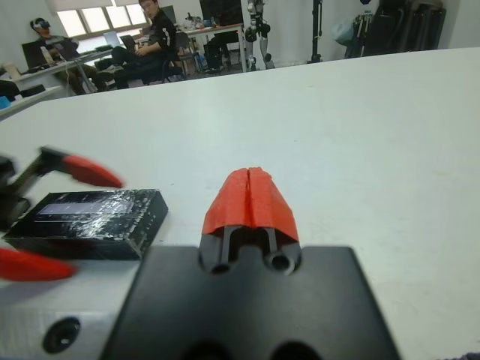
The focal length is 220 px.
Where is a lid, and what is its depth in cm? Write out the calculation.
Pixel: (91, 217)
Opposite edges: (15, 224), (161, 224)
Apparent size = 161 - 15 = 146 px
True size ≈ 11.1 cm
Depth = focal length * true size / apparent size = 220 * 11.1 / 146 = 16.7 cm
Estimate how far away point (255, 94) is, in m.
0.443
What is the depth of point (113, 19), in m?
3.427
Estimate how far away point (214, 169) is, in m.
0.246
